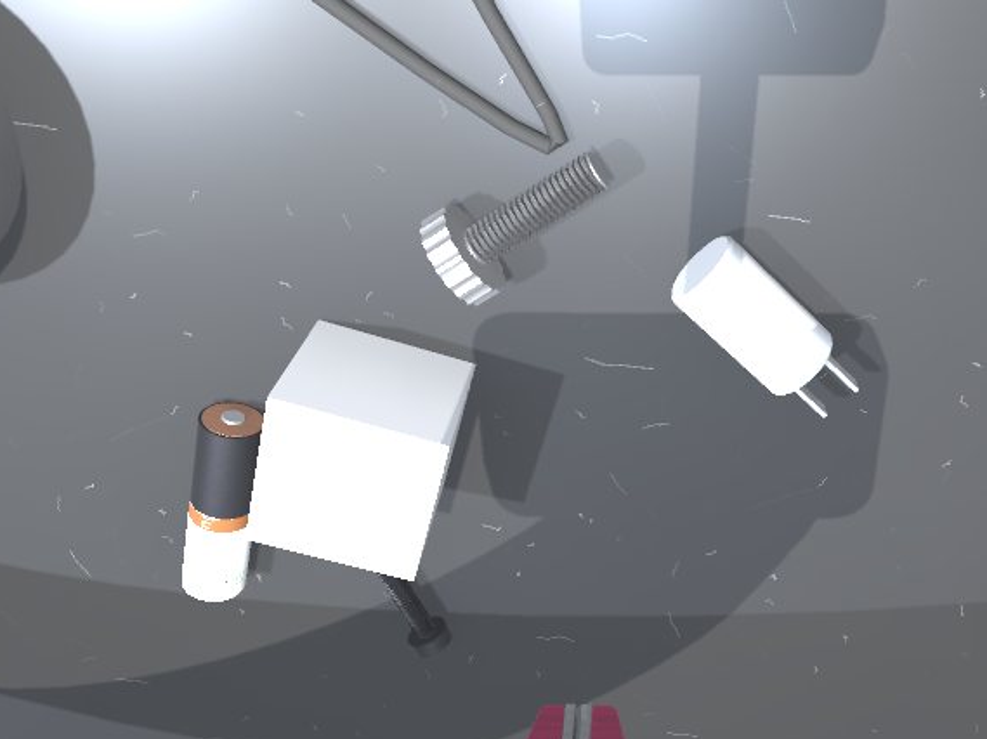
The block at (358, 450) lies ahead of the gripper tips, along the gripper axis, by 5 inches.
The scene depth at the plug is 12 inches.
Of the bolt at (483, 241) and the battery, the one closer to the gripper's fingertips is the bolt.
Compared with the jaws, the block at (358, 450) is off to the left.
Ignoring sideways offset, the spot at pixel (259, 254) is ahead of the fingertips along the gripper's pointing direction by 7 inches.
